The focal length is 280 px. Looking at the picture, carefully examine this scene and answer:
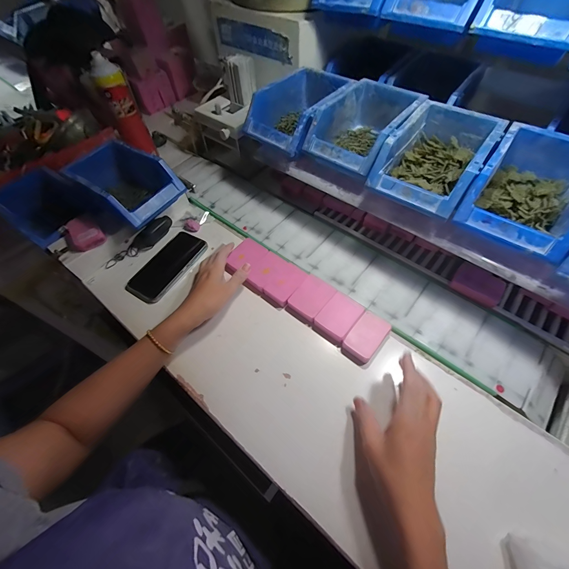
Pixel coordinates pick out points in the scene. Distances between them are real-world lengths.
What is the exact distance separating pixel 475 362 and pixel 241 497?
38.3cm

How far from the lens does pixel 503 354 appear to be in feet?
1.320

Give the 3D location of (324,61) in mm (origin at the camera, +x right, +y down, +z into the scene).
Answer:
(79, -438, 556)

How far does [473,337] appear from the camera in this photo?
41.7 cm

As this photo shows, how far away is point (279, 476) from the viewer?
1.122 ft

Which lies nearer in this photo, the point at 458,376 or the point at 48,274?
the point at 458,376

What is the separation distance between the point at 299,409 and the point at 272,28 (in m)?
0.671

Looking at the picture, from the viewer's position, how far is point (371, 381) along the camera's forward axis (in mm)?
396

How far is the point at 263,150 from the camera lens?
531mm

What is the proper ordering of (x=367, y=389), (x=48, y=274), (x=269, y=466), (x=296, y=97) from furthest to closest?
1. (x=48, y=274)
2. (x=296, y=97)
3. (x=367, y=389)
4. (x=269, y=466)

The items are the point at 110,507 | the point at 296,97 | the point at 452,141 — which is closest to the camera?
the point at 110,507

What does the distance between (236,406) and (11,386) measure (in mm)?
1178

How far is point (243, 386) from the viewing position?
403 millimetres

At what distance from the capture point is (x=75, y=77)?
785 mm

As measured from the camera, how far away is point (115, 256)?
0.544m

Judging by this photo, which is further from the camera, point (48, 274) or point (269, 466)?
point (48, 274)

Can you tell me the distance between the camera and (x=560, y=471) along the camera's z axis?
335 mm

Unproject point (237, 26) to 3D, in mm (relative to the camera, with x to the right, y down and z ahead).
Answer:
(-94, -521, 573)

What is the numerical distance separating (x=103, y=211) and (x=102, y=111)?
0.264 metres

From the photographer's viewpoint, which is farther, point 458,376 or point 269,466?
point 458,376

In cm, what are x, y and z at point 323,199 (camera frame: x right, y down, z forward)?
(8.1, -17.7, 58.7)

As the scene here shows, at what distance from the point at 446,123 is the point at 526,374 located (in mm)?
386

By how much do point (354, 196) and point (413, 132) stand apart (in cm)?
12.7
